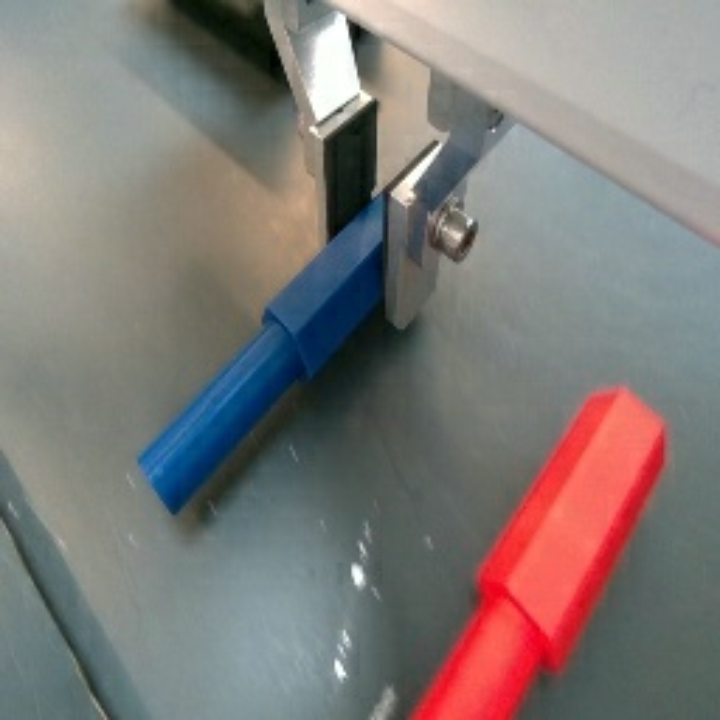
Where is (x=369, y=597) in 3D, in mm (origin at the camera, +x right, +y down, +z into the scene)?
(5, 47, 114)

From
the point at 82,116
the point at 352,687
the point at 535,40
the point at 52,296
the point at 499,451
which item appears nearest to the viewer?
the point at 535,40

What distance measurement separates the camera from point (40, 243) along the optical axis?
17.0 centimetres

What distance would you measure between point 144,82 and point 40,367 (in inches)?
5.00

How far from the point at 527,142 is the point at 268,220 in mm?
117

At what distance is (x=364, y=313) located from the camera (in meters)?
0.15

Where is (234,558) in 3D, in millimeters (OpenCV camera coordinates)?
(-32, 41, 119)

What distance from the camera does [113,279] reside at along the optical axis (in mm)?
162

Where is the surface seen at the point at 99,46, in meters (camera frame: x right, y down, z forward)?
(-0.135, -0.125, 0.232)

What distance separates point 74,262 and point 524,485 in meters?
0.17

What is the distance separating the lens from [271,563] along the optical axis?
0.12 meters

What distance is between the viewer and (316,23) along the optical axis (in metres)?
0.13

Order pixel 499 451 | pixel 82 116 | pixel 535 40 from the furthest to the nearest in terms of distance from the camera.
pixel 82 116
pixel 499 451
pixel 535 40

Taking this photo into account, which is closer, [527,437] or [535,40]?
[535,40]

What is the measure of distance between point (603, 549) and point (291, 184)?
14.7 cm

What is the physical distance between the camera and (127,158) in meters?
0.19

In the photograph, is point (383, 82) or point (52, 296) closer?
point (52, 296)

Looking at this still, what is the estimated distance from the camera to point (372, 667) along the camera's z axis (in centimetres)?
10.7

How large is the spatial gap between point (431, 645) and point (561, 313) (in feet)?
0.31

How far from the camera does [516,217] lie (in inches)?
6.82

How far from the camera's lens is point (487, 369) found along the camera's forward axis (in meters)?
0.14

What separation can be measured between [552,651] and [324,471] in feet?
0.22

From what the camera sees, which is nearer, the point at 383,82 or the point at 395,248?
the point at 395,248
